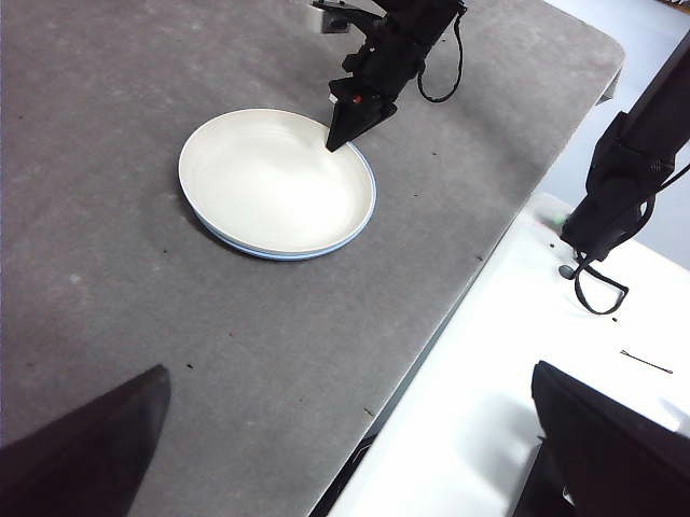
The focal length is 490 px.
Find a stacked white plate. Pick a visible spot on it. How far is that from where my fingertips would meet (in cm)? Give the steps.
Where the fingertips would meet: at (357, 376), depth ≈ 12.3 cm
Stacked white plate: at (271, 178), depth ≈ 54.5 cm
Ahead = object depth − fingertip depth = 54.5 − 12.3 = 42.2 cm
Right of the fingertips ≈ -9.2 cm
Down from the fingertips ≈ -12.0 cm
Straight-line distance = √(ahead² + right² + down²) = √(42.2² + (-9.2)² + (-12.0)²) = 44.8 cm
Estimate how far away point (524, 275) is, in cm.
54.2
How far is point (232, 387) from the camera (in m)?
0.417
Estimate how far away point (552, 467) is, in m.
0.420
